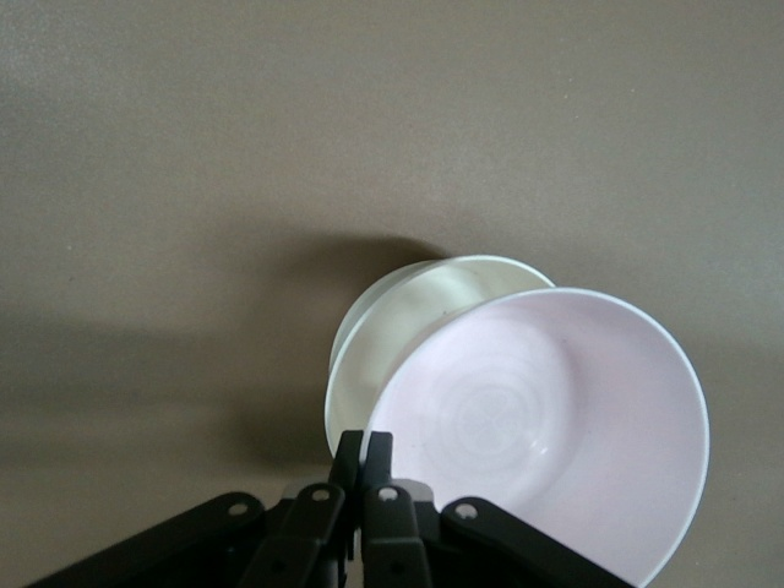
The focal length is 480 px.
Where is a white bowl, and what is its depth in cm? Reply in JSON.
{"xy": [551, 404], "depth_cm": 18.6}
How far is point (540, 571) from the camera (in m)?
0.090
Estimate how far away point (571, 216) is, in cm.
24.1
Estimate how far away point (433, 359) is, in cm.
18.0
